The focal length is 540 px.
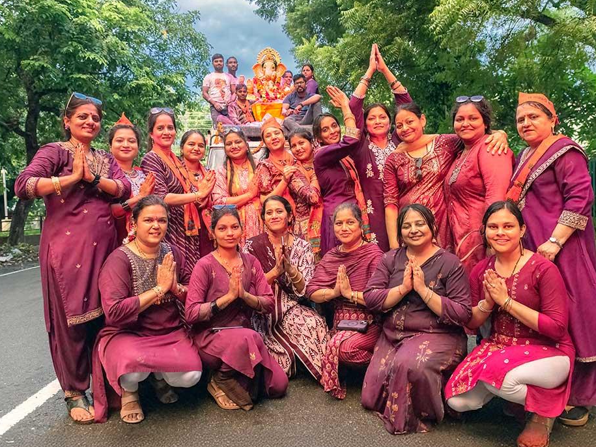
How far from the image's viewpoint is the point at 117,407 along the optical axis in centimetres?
335

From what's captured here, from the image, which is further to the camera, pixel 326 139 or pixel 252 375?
pixel 326 139

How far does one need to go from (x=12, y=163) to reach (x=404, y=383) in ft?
60.0

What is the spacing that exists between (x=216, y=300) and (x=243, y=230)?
1.05 meters

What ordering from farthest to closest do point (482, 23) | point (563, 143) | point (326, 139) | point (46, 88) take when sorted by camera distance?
point (46, 88)
point (482, 23)
point (326, 139)
point (563, 143)

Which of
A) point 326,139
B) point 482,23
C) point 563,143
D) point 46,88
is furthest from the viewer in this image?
point 46,88

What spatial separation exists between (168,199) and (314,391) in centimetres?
166

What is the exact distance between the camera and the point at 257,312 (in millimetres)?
3597

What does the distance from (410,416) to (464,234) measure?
122cm

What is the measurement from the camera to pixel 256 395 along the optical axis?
342 cm

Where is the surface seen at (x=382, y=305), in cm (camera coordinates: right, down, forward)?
(50, 48, 320)

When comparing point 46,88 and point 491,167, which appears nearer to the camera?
point 491,167

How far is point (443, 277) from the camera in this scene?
10.2 feet

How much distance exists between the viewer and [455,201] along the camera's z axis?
3.55m

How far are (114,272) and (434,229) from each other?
1.89 meters

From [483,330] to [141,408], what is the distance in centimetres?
217

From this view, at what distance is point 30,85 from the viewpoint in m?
13.7

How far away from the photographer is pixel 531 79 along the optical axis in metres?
10.7

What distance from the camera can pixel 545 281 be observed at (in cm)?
274

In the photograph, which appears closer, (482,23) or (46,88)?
(482,23)

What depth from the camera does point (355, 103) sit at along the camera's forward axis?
409cm

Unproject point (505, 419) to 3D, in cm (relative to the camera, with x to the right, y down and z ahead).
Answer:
(116, 110, 304)

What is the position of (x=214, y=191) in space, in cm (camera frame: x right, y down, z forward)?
(-69, -26, 444)
